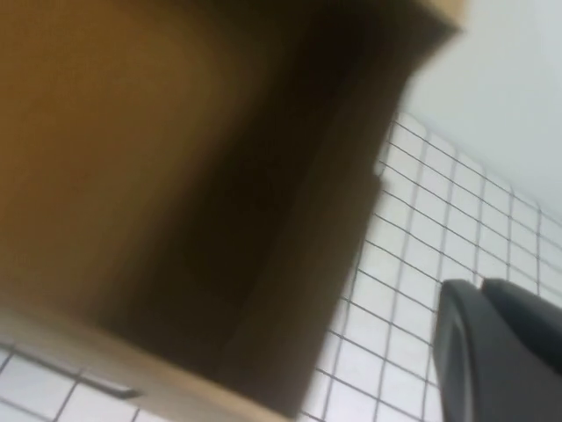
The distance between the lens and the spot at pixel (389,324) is fifty-two centimetres.
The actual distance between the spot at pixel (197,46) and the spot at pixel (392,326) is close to thirty-two centimetres.
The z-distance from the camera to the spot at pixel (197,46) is thirty-eight centimetres.
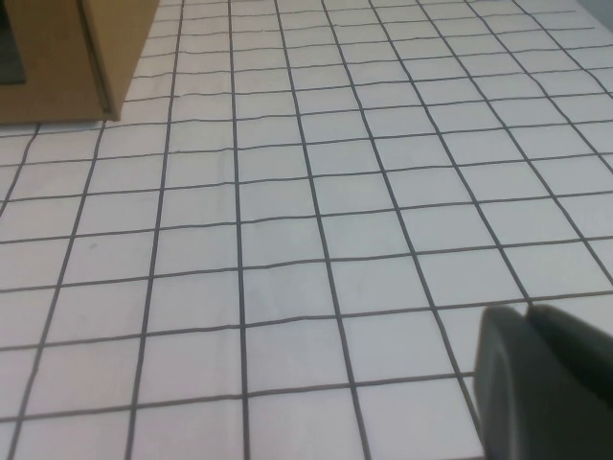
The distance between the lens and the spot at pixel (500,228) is thirty-three centimetres.
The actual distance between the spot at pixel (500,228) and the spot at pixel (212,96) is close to twenty-four centimetres.
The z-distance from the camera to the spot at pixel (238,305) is thirty centimetres.
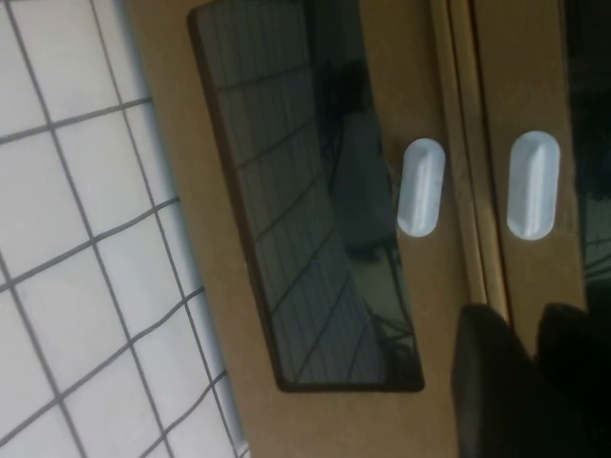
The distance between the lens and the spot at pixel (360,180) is twenty-four centimetres.
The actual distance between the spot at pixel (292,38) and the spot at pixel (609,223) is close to fourteen centimetres.
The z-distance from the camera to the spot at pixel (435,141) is twenty-three centimetres.
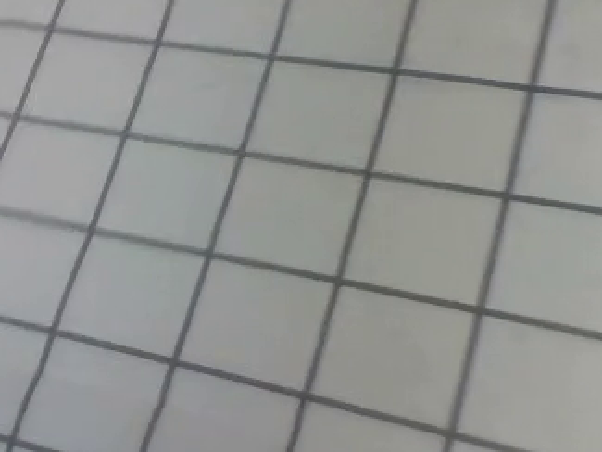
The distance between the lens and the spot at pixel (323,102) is forty centimetres.
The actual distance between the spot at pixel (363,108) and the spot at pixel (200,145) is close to six centimetres.
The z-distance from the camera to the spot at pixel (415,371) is thirty-five centimetres.
